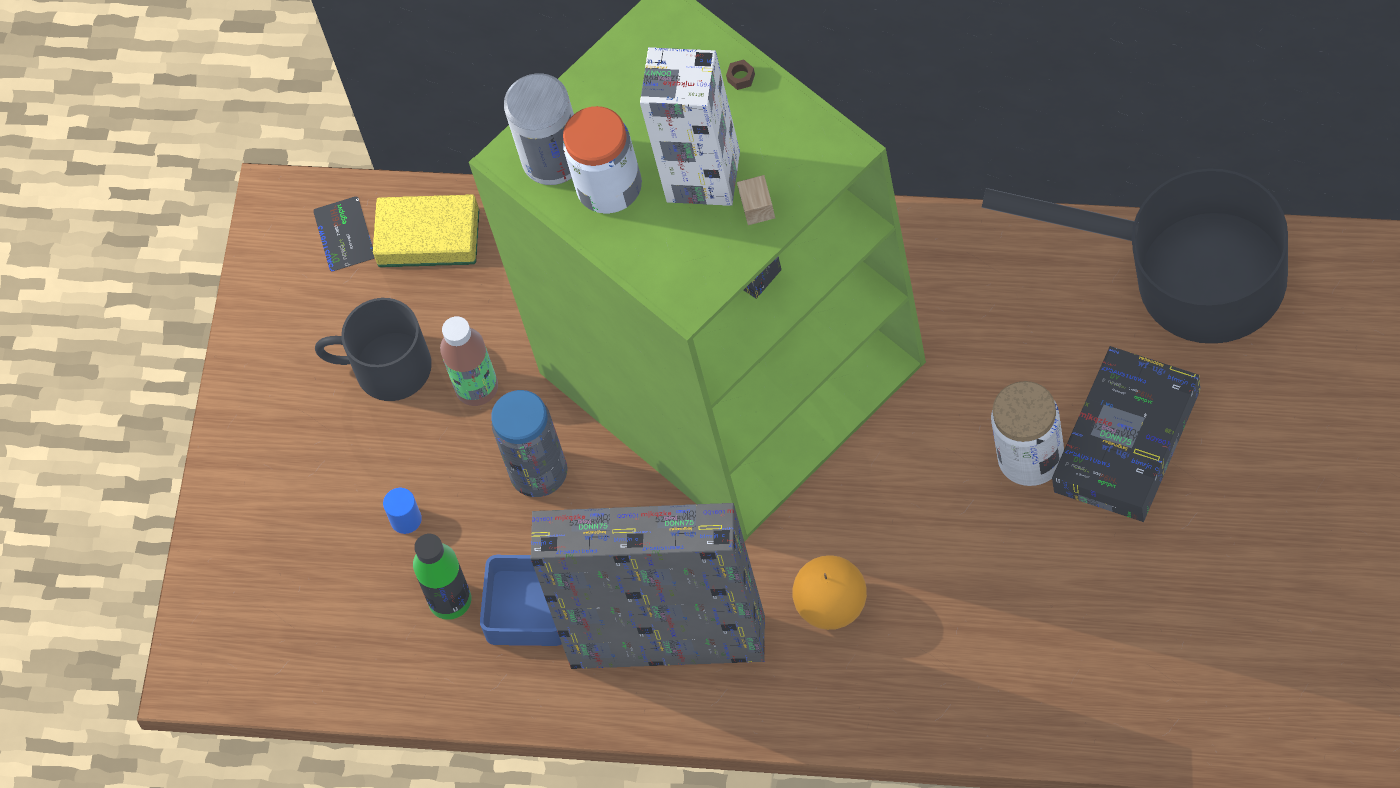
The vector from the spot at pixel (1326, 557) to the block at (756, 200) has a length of 0.78 m.
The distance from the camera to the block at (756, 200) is 5.11 m.
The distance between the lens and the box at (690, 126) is 5.01 m.
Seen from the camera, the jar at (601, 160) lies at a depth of 5.06 m.
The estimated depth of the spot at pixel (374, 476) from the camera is 5.60 m.
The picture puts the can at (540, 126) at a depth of 5.08 m.
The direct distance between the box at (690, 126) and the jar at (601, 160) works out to 0.11 m.
